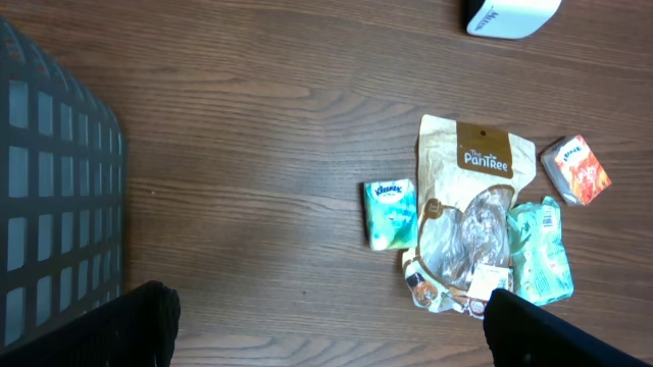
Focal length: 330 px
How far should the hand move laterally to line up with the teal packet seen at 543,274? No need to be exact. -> Right 10 inches
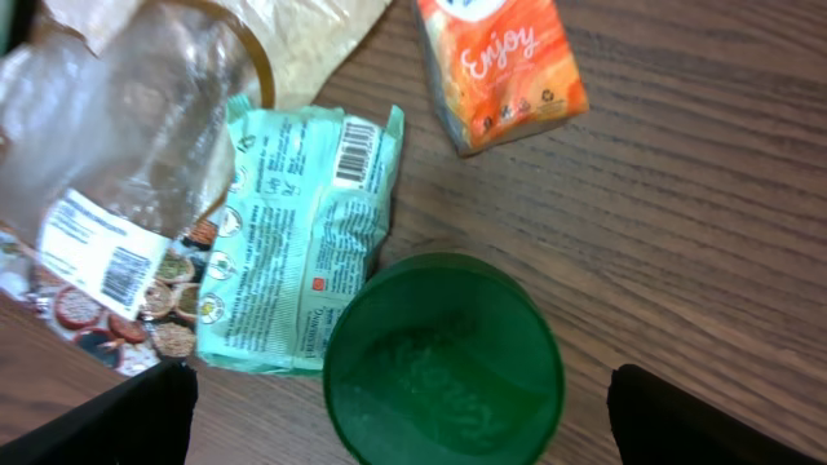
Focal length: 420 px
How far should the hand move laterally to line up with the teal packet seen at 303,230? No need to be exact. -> Left 2 inches
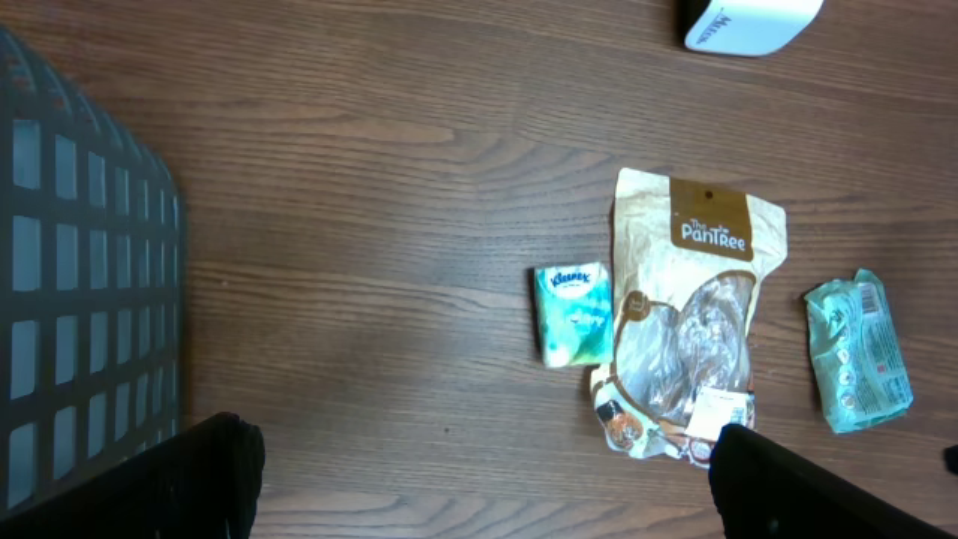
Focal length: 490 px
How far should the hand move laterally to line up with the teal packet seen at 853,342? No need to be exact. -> Right 12 inches
